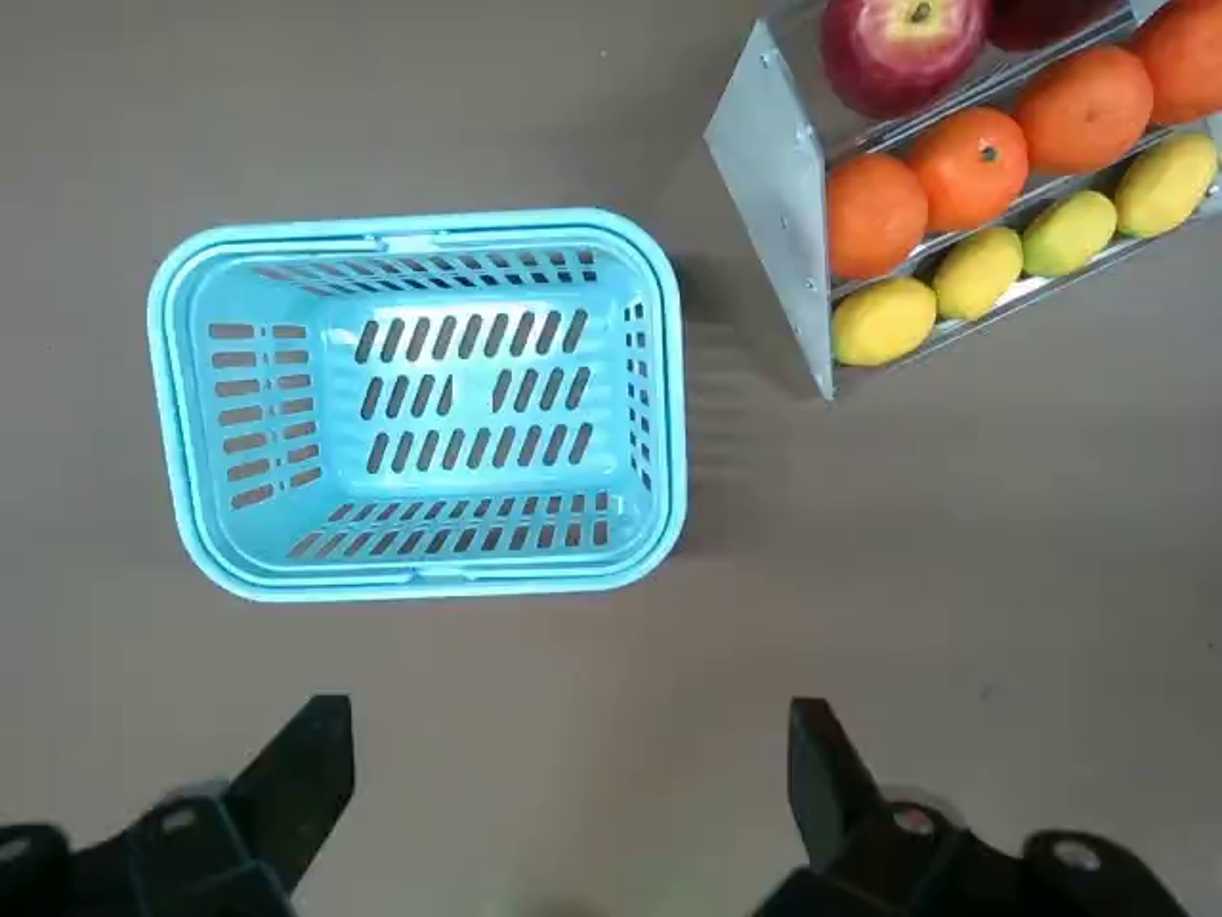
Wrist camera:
- the basket breadth: 0.320 meters.
- the basket depth (from camera): 0.486 meters.
